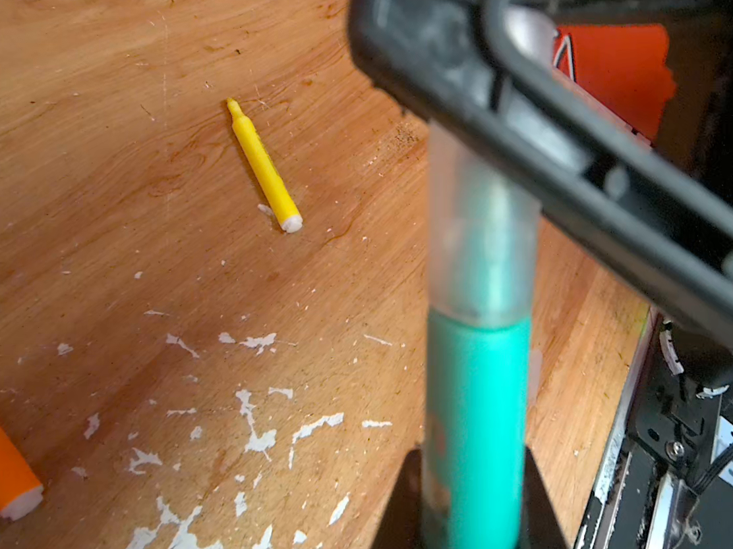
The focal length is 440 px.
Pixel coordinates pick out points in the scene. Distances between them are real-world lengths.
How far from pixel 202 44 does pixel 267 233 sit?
0.184 meters

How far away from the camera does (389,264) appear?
349 mm

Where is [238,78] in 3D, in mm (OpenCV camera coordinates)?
(-106, -159, 395)

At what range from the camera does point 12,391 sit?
0.281m

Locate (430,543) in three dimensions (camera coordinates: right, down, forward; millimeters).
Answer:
(10, 38, 72)

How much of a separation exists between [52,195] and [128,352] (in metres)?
0.114

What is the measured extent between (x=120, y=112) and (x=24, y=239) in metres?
0.105

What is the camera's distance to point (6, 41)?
36.7cm

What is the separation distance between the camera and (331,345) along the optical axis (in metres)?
0.317

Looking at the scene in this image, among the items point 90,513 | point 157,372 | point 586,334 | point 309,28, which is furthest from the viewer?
point 309,28

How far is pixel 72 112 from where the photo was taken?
1.158 ft

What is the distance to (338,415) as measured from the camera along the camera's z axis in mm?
300

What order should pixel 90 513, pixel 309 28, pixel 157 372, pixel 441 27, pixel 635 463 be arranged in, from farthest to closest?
pixel 309 28 → pixel 635 463 → pixel 157 372 → pixel 90 513 → pixel 441 27

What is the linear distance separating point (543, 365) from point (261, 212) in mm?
240

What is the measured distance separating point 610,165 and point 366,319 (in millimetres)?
285

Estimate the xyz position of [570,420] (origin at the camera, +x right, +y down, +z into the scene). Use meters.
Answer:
(0.153, 0.102, 0.321)

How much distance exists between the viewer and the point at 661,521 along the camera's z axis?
304 millimetres

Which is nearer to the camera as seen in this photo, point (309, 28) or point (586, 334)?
point (586, 334)

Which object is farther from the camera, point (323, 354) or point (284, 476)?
point (323, 354)

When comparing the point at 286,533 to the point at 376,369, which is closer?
the point at 286,533

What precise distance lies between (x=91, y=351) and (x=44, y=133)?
0.152 meters

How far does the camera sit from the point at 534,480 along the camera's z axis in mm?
86

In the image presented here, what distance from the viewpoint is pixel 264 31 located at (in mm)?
423
